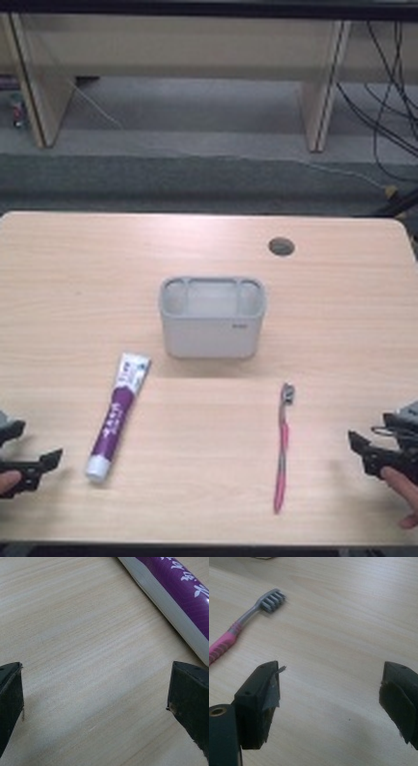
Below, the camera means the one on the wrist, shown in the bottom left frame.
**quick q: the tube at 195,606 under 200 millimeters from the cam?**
Yes

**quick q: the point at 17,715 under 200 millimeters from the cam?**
Yes

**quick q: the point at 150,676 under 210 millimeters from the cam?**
Yes

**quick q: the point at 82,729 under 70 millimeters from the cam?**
No

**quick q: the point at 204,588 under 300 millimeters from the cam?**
Yes

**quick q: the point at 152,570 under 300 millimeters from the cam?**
Yes

